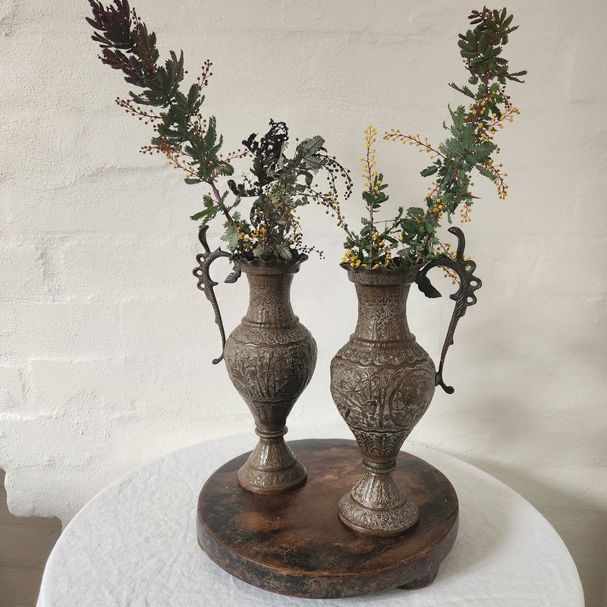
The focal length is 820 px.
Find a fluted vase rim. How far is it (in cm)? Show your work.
Pixel: (272, 265)
Endpoints: (240, 267), (307, 258)
Span in pixels = √((307 − 240)² + (267 − 258)²) = 68 px
True span ≈ 7.1 cm
Distance from the camera = focal length × true span / span in pixels = 820 × 7.1 / 68 = 85.6 cm
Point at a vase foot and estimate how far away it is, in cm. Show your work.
Pixel: (378, 506)
Endpoints: (341, 498), (419, 514)
Span in pixels = √((419 − 341)² + (514 − 498)²) = 80 px
True span ≈ 8.1 cm
Distance from the camera = focal length × true span / span in pixels = 820 × 8.1 / 80 = 83.0 cm
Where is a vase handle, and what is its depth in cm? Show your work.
Pixel: (458, 297)
Endpoints: (445, 391), (457, 228)
Span in pixels = √((457 − 445)² + (391 − 228)²) = 163 px
True span ≈ 16.6 cm
Distance from the camera = focal length × true span / span in pixels = 820 × 16.6 / 163 = 83.5 cm
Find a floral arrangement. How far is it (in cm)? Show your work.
Pixel: (446, 157)
Endpoints: (373, 268), (517, 27)
Span in pixels = √((517 − 373)² + (268 − 27)²) = 281 px
True span ≈ 27.3 cm
Distance from the camera = focal length × true span / span in pixels = 820 × 27.3 / 281 = 79.7 cm
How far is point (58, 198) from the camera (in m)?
1.08
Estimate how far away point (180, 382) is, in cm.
114.1
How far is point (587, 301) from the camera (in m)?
1.06
